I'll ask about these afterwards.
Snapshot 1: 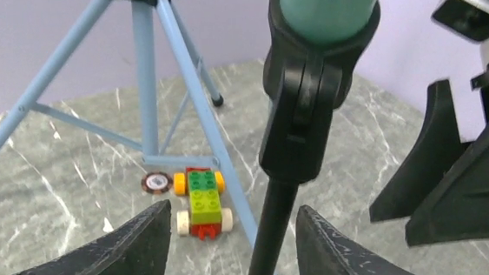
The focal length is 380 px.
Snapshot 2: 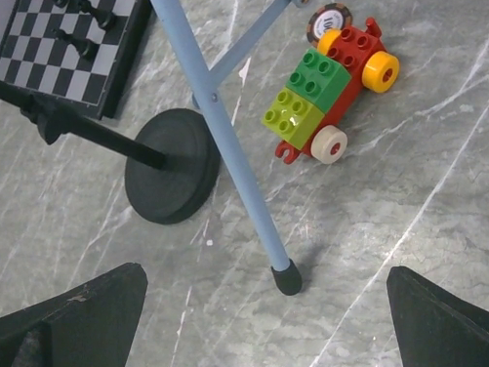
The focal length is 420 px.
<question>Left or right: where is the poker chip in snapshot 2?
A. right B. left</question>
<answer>A</answer>
